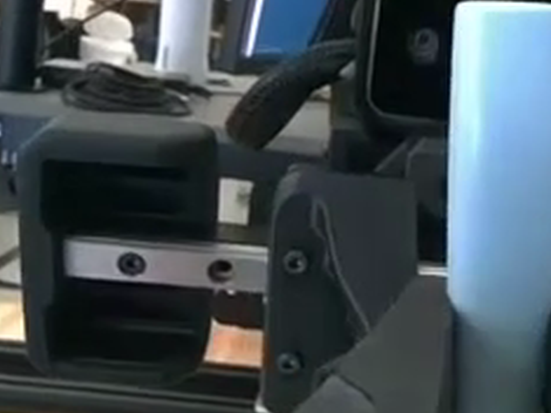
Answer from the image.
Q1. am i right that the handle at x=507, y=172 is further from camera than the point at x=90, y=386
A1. no

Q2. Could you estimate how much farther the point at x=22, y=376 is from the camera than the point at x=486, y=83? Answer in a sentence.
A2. Seen from the camera, the point at x=22, y=376 lies further off than the point at x=486, y=83 by about 49.5 centimeters.

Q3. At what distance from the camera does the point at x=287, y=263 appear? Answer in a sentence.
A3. The range from the camera to the point at x=287, y=263 is 16.0 centimeters.

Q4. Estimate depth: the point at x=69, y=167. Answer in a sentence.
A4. The point at x=69, y=167 appears at a camera distance of 17.8 centimeters.

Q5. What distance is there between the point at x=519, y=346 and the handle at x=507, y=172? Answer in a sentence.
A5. The distance of the point at x=519, y=346 from the handle at x=507, y=172 is about 2.2 centimeters.

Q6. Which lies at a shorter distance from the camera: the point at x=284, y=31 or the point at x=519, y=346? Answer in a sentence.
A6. In the depth comparison of the point at x=284, y=31 and the point at x=519, y=346, the closer one is the point at x=519, y=346.

